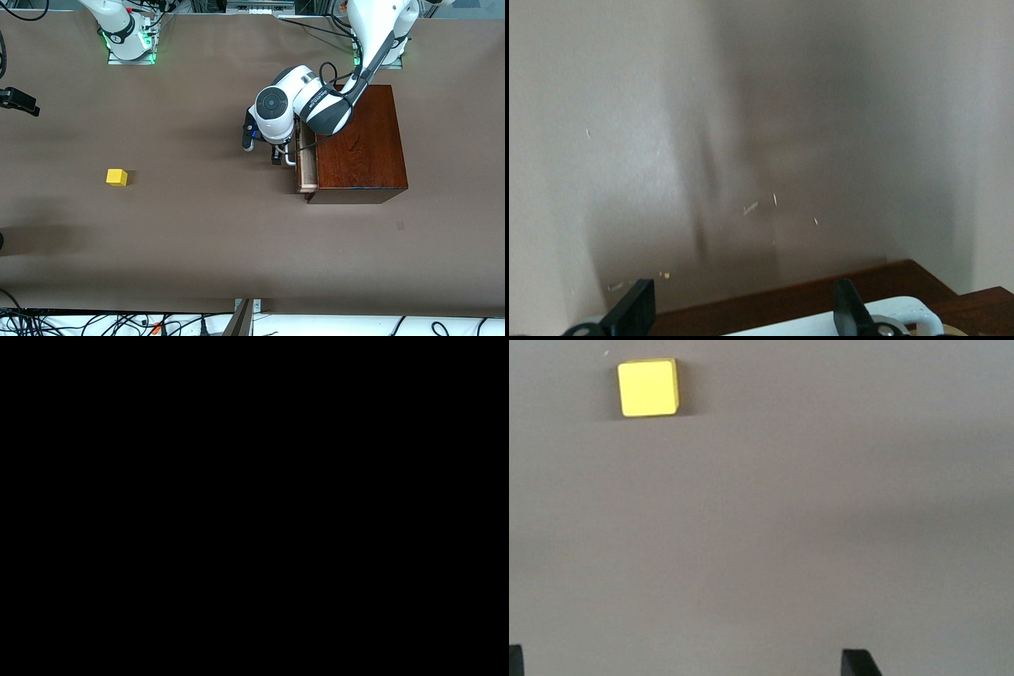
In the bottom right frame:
the block located at (x=649, y=388) vertical alignment error from the gripper axis, hand camera: up by 92 mm
the block located at (x=649, y=388) side-to-side offset from the fingertips: left by 54 mm
the block located at (x=649, y=388) approach depth from the jaw tips: 351 mm
